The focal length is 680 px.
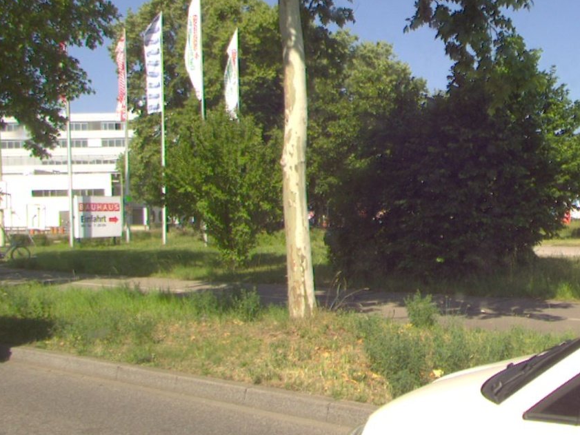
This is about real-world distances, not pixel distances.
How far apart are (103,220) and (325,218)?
22.0 meters

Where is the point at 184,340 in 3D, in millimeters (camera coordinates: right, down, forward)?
(-1251, 1468, 8824)

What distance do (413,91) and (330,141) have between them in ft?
30.4

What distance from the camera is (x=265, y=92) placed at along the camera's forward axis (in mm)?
53639

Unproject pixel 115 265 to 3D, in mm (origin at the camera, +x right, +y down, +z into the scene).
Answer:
(-5640, 1549, 24409)

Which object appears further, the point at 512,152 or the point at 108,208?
the point at 108,208

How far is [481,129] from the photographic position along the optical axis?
13.7 meters

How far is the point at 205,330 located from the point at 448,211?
6.07m

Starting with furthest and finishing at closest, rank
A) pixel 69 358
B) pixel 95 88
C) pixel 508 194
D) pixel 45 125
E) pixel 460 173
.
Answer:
pixel 45 125, pixel 95 88, pixel 508 194, pixel 460 173, pixel 69 358

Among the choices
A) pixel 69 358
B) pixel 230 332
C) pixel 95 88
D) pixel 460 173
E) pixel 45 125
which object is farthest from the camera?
pixel 45 125

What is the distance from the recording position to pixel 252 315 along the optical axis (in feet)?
34.8

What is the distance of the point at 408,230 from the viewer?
15.8 metres

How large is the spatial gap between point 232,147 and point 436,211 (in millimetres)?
8567

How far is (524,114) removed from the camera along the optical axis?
14.2m

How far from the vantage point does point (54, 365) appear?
862 cm

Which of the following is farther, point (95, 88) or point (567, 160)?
point (95, 88)

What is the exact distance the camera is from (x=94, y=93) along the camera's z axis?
692 inches

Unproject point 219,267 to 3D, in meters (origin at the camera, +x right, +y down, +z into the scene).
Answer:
(-2.17, 1.57, 23.12)

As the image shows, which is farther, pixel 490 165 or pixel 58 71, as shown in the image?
pixel 58 71

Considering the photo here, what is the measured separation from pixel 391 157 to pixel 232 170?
685 cm

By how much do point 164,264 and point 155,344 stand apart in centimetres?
1658

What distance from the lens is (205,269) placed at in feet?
69.7

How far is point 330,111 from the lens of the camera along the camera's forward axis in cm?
2711
